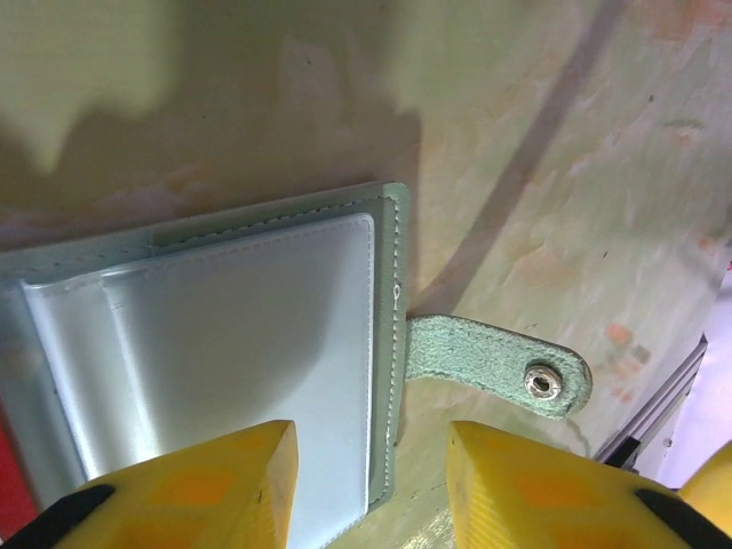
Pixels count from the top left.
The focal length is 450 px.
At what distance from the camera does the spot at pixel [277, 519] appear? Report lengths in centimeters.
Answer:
about 8.0 cm
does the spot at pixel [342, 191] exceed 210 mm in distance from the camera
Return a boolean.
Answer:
false
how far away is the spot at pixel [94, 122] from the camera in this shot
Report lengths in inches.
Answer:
about 2.6 in
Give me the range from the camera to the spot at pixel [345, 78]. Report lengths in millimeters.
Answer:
about 91 mm
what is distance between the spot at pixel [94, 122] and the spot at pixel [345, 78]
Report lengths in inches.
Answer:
about 1.9 in
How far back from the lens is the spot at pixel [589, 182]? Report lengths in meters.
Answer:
about 0.181 m
